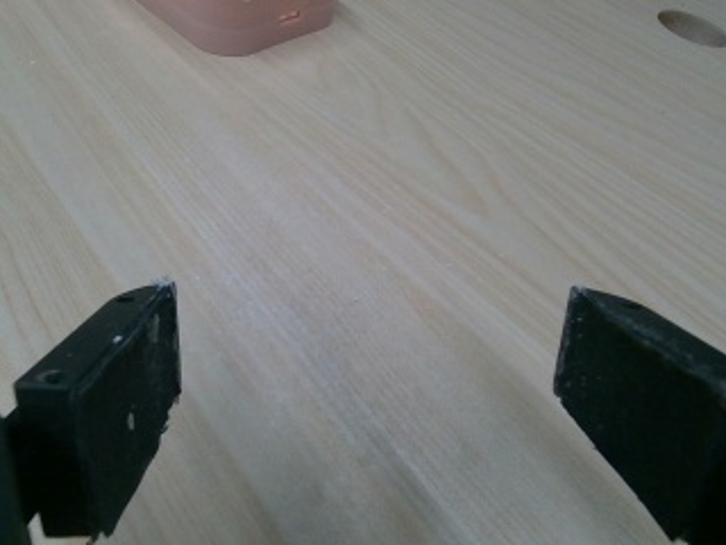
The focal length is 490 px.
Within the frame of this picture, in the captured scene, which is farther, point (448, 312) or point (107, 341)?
point (448, 312)

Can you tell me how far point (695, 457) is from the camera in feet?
0.24

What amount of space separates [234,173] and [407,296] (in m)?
0.08

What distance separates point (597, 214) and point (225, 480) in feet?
0.58

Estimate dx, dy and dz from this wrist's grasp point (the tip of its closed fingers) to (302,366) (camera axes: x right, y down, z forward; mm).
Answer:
(-16, 21, 31)

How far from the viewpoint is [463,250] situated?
0.18 meters

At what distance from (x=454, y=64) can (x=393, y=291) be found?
15.6cm

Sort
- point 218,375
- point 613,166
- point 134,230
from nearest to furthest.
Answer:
point 218,375 → point 134,230 → point 613,166

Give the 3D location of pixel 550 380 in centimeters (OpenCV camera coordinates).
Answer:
(5.7, 3.3, 15.8)

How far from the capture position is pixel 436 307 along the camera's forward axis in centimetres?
16.6

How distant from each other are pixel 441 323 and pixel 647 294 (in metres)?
0.08

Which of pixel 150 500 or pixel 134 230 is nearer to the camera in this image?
pixel 150 500

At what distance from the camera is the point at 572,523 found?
5.24 inches

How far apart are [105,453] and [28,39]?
0.23 meters

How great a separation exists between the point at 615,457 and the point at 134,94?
0.684 feet

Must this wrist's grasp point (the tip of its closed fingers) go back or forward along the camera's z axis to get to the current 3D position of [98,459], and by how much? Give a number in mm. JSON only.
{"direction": "back", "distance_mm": 50}

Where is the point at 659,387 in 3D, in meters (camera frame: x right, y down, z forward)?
(0.044, 0.017, 0.077)

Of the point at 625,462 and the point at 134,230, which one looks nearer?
the point at 625,462

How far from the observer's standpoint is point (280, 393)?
0.449ft

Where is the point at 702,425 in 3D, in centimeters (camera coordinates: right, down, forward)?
(4.6, 2.1, 7.1)

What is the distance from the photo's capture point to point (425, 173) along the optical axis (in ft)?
0.67

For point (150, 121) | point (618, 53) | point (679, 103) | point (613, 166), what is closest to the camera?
point (150, 121)

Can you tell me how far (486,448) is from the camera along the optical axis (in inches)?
5.53

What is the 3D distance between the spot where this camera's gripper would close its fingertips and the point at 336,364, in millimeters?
40

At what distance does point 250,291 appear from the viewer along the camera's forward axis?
0.15 m

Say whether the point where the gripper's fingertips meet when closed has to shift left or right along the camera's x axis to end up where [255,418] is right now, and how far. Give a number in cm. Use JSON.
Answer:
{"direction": "left", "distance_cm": 2.8}

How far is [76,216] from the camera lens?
0.517ft
